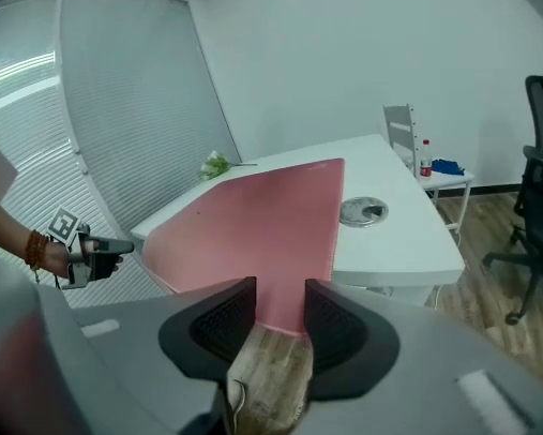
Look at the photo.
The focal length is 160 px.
**the depth at point (x=138, y=266)?**
0.70 m

**How much more remote from the camera is point (x=195, y=141) than point (x=316, y=190)?**
0.75 m

**I'm checking: point (x=353, y=246) further than 0.2 m from the camera? Reply YES or NO.**
NO

**Tell me the distance from the camera to point (x=159, y=153).**
0.82 m

**Depth estimate for point (x=141, y=145), please.**
0.73 m

**I'd like to know the distance between point (x=195, y=141) and point (x=138, y=266).**
0.84 m

**Depth estimate for point (x=423, y=225), please.**
0.13 m

**Roughly how far is point (x=141, y=145) from point (x=353, y=246) in the actual scene?**
1.07 m

